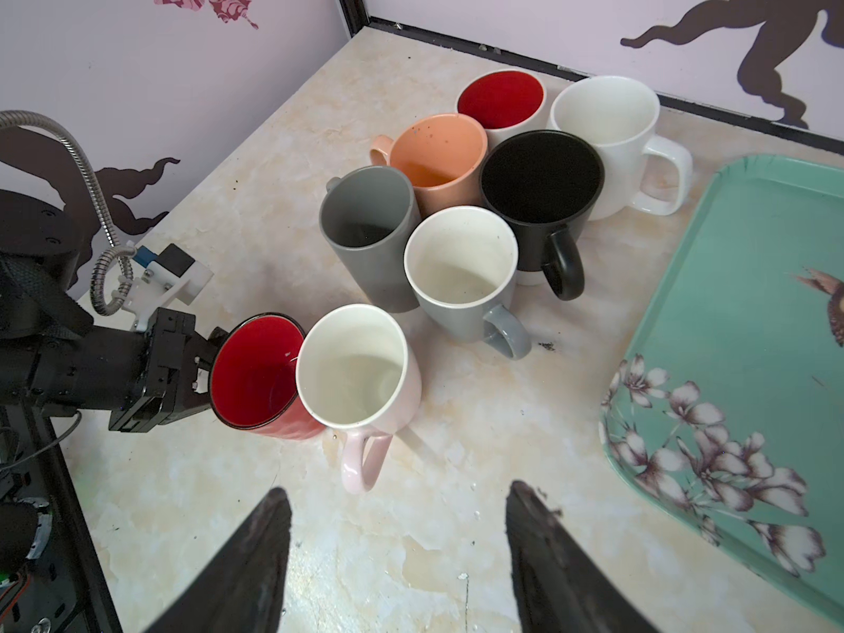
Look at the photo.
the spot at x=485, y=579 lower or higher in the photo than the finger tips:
Lower
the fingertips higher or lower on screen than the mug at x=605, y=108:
Lower
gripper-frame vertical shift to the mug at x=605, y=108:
Up: 9 centimeters
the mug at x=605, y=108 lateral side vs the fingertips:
Right
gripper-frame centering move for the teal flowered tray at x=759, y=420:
Right: 26 centimeters, down: 9 centimeters
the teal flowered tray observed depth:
25 centimeters
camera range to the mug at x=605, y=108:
31 centimeters
